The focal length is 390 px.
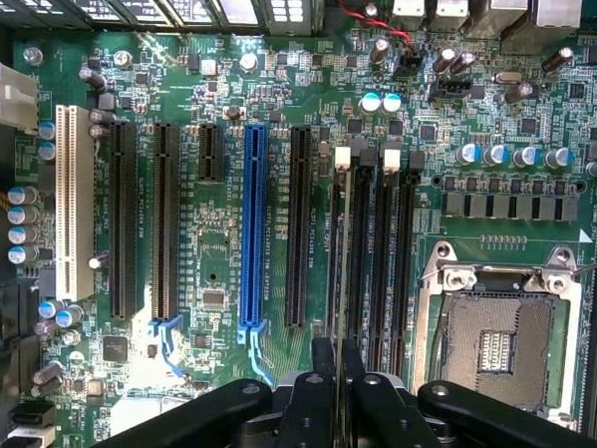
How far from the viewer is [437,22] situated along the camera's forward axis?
166 mm

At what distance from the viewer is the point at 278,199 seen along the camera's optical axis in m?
0.183

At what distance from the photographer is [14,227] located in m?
0.178

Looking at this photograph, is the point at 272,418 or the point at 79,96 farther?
the point at 79,96

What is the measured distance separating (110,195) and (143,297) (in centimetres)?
5.0

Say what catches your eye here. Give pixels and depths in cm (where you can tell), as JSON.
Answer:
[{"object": "ram", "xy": [342, 317]}, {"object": "empty processor socket", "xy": [499, 342], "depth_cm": 18.0}]

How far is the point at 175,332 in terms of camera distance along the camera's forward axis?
18.6 centimetres

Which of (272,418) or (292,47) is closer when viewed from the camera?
(272,418)

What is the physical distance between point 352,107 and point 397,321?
101mm

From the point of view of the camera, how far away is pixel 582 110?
17.5cm

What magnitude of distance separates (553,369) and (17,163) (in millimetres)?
271

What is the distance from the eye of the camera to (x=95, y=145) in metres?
0.182

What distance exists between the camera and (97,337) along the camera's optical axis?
7.42 inches

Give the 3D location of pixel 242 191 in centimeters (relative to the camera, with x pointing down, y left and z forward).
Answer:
(-1.5, 2.6, 18.3)

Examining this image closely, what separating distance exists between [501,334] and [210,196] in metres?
0.150

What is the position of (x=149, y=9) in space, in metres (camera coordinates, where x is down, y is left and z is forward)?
(-0.089, 0.062, 0.164)

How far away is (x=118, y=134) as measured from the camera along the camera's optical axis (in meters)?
0.175
